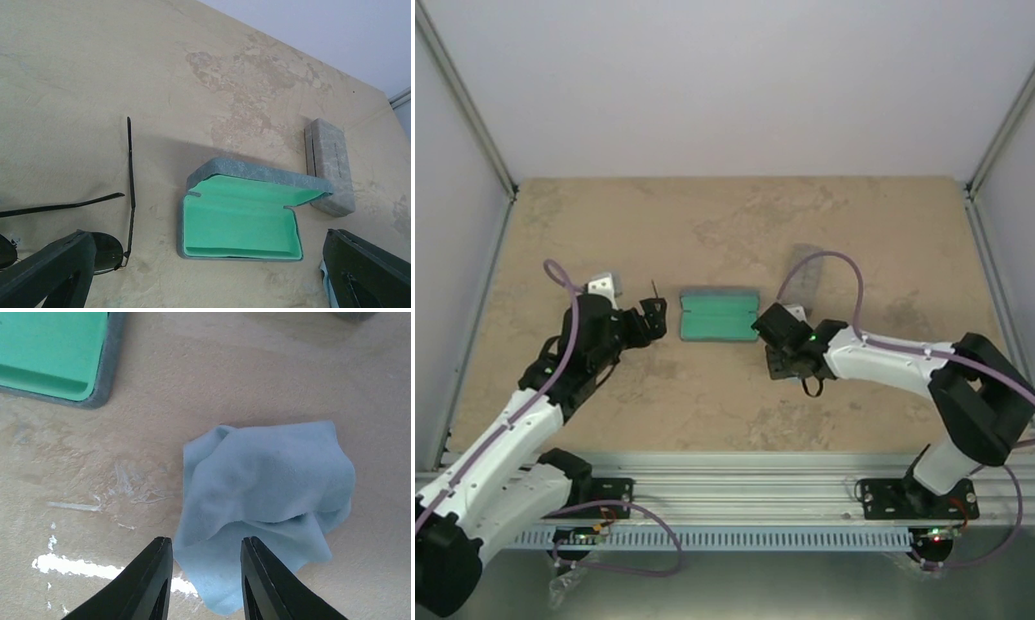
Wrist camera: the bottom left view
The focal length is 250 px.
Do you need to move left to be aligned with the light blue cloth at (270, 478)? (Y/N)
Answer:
N.
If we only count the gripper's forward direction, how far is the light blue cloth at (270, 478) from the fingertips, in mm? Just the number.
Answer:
19
